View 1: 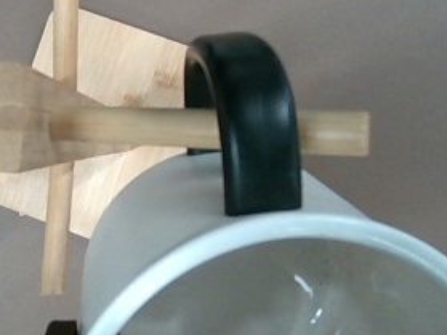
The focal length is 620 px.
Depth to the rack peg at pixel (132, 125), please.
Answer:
About 161 millimetres from the camera.
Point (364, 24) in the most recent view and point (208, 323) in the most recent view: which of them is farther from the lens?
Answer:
Looks like point (364, 24) in the most recent view.
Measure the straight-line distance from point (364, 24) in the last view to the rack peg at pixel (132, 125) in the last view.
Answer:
About 357 millimetres.
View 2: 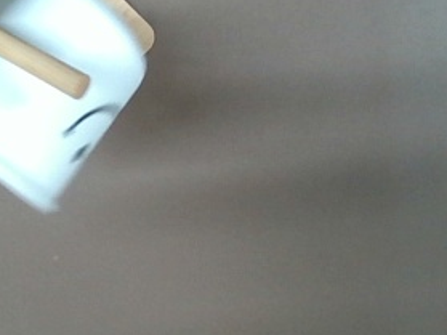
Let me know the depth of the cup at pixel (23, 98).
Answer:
The cup at pixel (23, 98) sits about 253 millimetres away.
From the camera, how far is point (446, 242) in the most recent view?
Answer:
Roughly 597 millimetres from the viewpoint.
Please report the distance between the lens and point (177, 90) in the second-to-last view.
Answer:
The camera is 462 millimetres from point (177, 90) in the second-to-last view.
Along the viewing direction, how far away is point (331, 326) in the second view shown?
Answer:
Close to 594 millimetres.
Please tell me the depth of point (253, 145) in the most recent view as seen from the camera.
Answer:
565 millimetres or so.
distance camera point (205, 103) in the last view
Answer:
555 millimetres from the camera.
